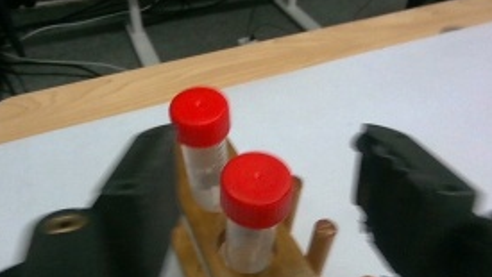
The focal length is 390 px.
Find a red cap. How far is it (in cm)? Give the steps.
Position in the image: (256, 181)
Opposite edges: (255, 152), (255, 227)
Size in the image = 227 − 152 = 75 px
Real size ≈ 2.2 cm
Depth = focal length × real size / size in the image = 390 × 2.2 / 75 = 11.4 cm
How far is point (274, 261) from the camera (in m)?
0.14
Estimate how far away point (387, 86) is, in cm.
37.6
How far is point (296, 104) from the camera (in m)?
0.35
